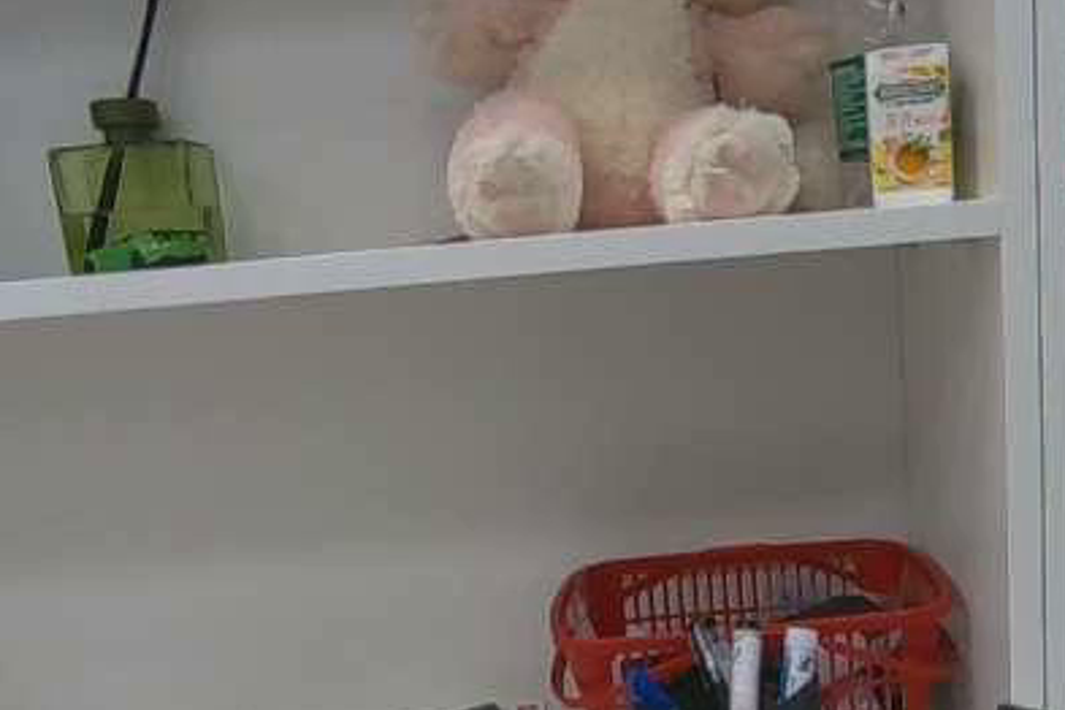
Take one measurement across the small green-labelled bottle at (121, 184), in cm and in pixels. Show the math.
Physical span ≈ 10.0 cm
Edge pixels: (56, 192), (214, 174)
Span in pixels = √((214 − 56)² + (192 − 174)²) = 159 px
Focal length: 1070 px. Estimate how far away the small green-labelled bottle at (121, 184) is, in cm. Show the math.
Distance from the camera = focal length × physical span / span in pixels = 1070 × 10.0 / 159 = 67.3 cm
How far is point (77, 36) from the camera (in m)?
0.715
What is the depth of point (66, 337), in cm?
70.3
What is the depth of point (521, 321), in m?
0.760
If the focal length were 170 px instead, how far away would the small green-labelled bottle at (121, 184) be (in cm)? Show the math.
Distance from the camera = focal length × physical span / span in pixels = 170 × 10.0 / 159 = 10.7 cm
